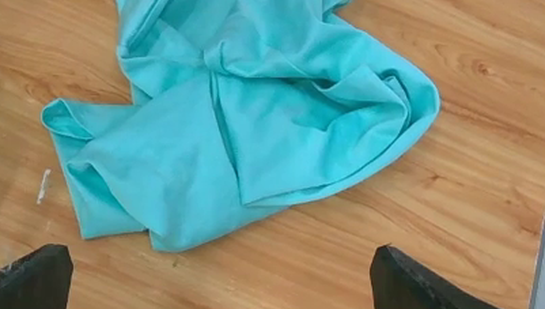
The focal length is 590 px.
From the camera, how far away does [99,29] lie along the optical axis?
1.512 feet

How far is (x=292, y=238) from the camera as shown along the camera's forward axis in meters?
0.435

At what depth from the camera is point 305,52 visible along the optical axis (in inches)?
16.47

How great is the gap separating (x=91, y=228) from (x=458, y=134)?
1.023ft

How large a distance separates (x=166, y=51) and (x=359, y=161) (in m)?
0.166

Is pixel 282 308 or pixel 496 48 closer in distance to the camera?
pixel 282 308

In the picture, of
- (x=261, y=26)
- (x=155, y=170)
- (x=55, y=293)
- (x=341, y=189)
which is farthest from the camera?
(x=261, y=26)

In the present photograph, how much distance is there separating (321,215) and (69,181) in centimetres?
18.6

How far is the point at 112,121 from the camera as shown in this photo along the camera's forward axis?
0.415 meters

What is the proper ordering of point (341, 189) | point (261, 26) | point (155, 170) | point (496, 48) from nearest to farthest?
point (155, 170)
point (341, 189)
point (261, 26)
point (496, 48)

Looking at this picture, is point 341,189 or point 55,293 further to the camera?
point 341,189

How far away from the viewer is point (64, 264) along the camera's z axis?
14.3 cm

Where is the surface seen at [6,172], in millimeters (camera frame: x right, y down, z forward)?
(-187, 12, 401)

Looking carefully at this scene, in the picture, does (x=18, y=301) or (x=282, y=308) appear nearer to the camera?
(x=18, y=301)

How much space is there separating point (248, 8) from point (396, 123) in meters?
0.141

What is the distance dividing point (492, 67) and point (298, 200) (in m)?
0.250

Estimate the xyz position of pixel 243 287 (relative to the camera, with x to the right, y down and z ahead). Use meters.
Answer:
(-0.021, 0.095, 0.412)

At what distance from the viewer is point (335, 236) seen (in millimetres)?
444

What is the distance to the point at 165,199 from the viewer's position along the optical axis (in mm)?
381

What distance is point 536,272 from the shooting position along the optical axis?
0.484m

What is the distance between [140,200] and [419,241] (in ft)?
0.722

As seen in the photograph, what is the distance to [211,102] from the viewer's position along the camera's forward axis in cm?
42.1

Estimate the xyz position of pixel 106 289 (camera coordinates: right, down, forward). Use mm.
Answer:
(-113, 92, 389)
